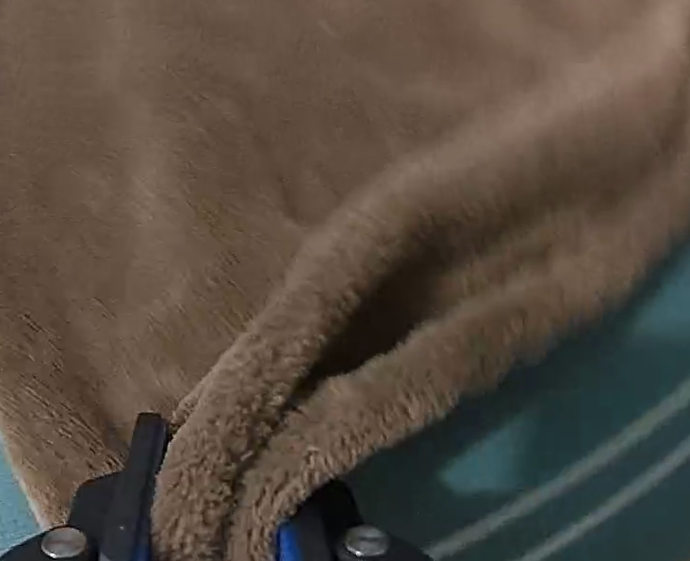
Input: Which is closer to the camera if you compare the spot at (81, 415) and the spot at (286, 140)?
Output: the spot at (81, 415)
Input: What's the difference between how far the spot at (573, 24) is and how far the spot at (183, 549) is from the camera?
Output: 85 mm
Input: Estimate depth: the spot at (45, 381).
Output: 123 mm
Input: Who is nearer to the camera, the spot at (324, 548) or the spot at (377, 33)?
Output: the spot at (324, 548)
